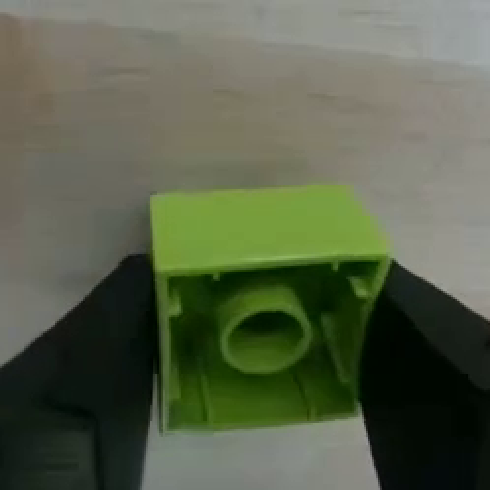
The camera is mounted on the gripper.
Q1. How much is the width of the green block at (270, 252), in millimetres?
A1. Probably around 29 millimetres.

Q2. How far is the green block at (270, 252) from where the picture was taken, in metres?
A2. I'd say 0.084 metres.

